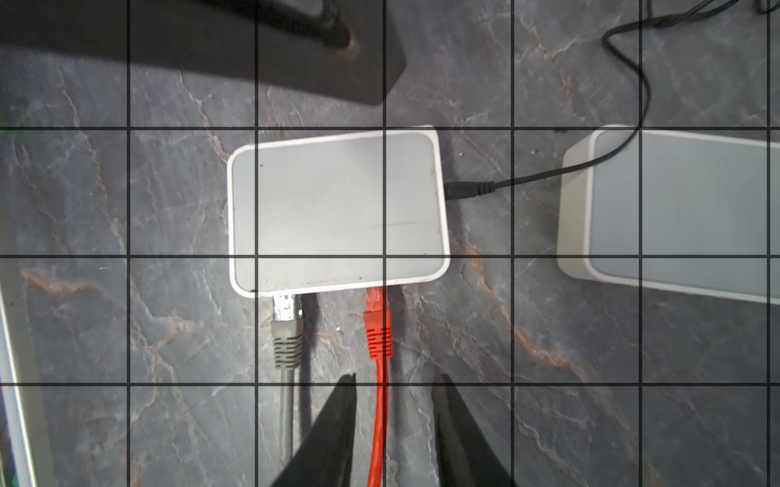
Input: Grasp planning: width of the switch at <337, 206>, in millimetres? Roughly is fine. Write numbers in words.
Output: seventy-one millimetres
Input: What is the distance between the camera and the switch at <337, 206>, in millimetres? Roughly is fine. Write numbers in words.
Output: one hundred thirty-three millimetres
